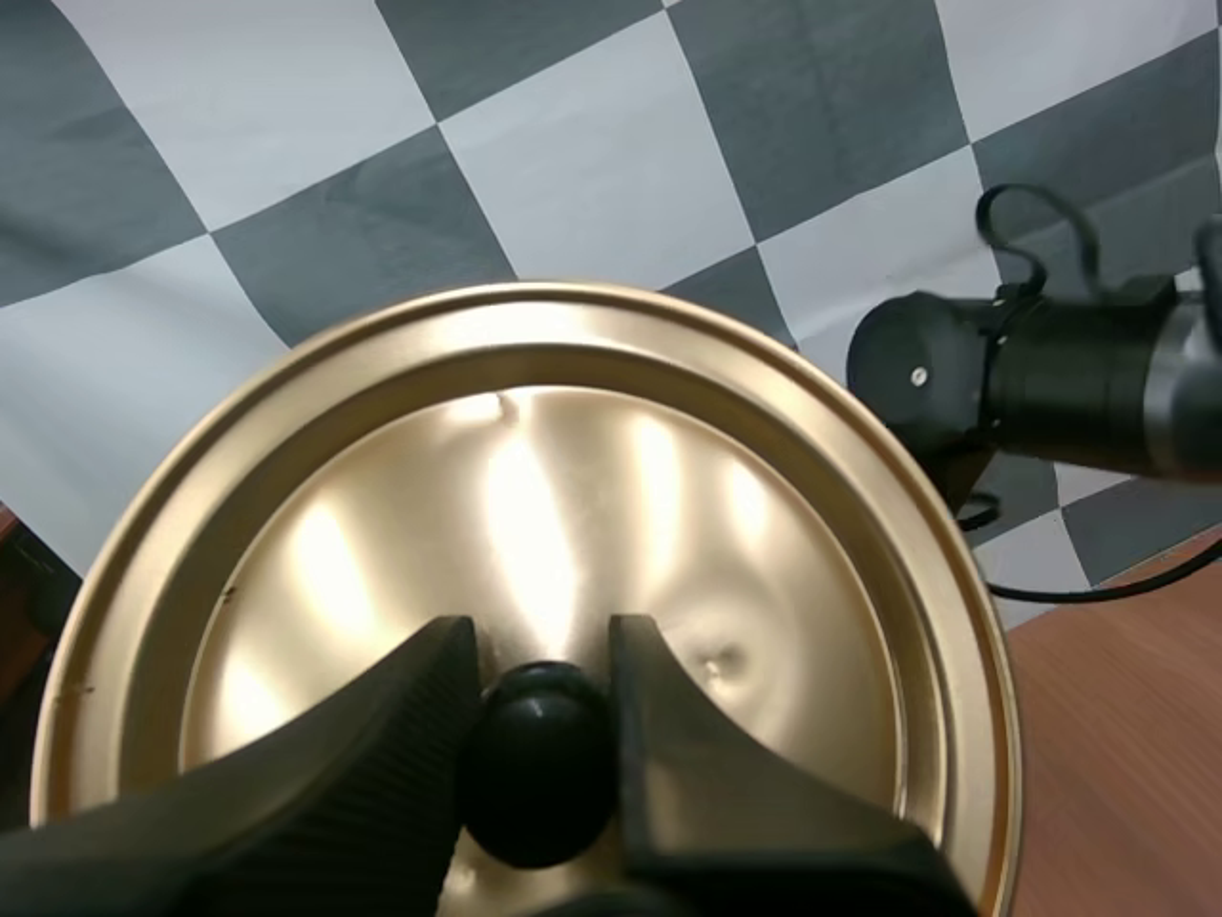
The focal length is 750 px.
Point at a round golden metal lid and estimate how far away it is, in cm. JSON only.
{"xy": [541, 459], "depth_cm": 15.0}
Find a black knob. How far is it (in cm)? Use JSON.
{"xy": [537, 765], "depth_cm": 10.8}
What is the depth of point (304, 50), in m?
0.442
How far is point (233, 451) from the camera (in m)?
0.140
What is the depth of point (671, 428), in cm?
15.2
